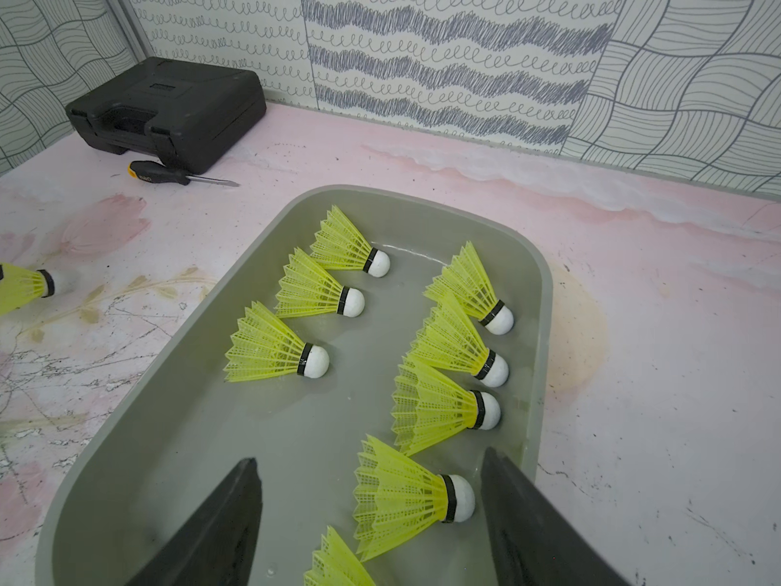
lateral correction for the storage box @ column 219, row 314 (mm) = left: 129
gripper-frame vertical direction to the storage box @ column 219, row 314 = down
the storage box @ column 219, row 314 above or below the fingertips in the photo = above
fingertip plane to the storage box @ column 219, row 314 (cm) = 17.5
